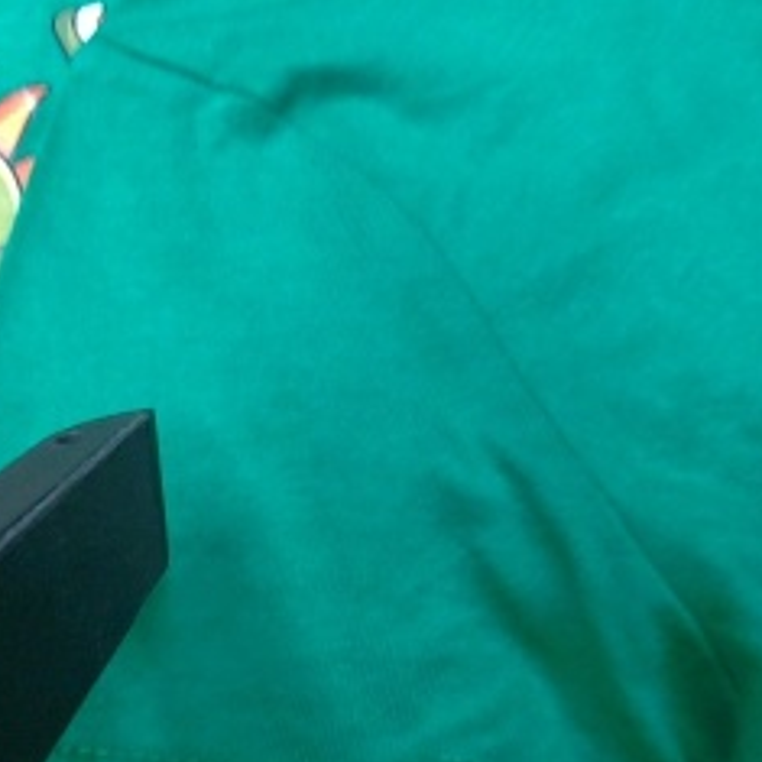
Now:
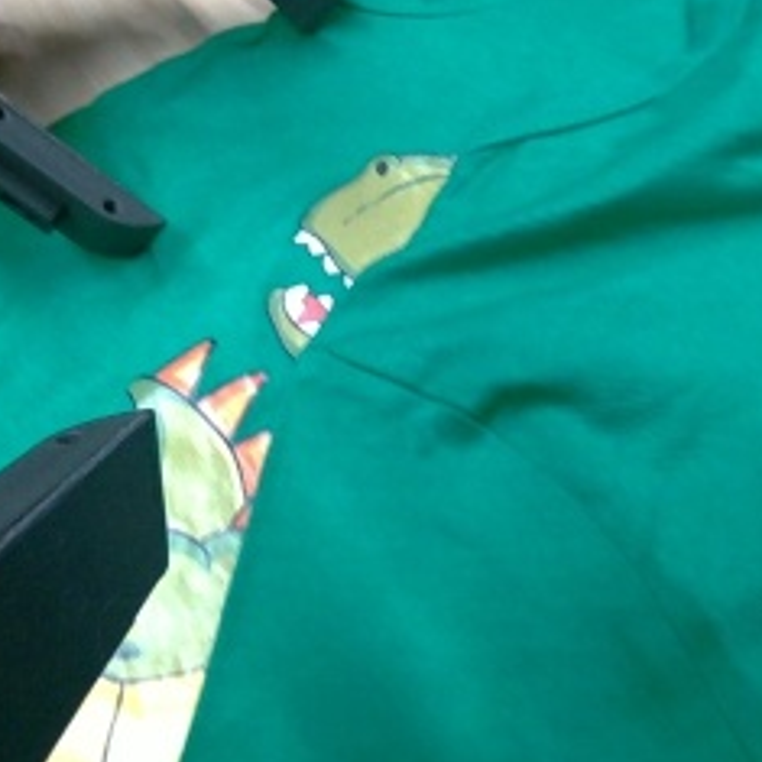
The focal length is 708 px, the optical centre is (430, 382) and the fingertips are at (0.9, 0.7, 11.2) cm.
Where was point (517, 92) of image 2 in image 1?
out of view
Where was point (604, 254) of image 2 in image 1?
out of view
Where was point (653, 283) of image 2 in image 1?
out of view
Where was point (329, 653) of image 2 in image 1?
[101, 341]
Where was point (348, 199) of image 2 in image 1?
out of view
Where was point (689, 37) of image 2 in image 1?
out of view
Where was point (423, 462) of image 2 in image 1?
[213, 155]
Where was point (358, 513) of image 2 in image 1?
[141, 210]
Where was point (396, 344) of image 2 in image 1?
[182, 32]
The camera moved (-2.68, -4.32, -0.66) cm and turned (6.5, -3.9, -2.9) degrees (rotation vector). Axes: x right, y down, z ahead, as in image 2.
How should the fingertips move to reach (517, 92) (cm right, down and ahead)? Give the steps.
Same point in image 1: out of view, so can't triangulate
Depth ≈ 19.1 cm
Right of the camera = (x - centre x) × depth / focal length = (517 - 430) × 19.1 / 708 = 2.3 cm
Down from the camera = (y - centre y) × depth / focal length = (92 - 382) × 19.1 / 708 = -7.8 cm
From the fingertips = (right, down, depth) - fingertips = (2.3, -7.8, 19.1) - (0.9, 0.7, 11.2) = (1.4, -8.5, 7.9) cm
Between the fingers? no
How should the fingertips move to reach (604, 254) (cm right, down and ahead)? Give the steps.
Same point in image 1: out of view, so can't triangulate
Depth ≈ 16.1 cm
Right of the camera = (x - centre x) × depth / focal length = (604 - 430) × 16.1 / 708 = 4.0 cm
Down from the camera = (y - centre y) × depth / focal length = (254 - 382) × 16.1 / 708 = -2.9 cm
From the fingertips = (right, down, depth) - fingertips = (4.0, -2.9, 16.1) - (0.9, 0.7, 11.2) = (3.1, -3.6, 4.9) cm
Between the fingers? no
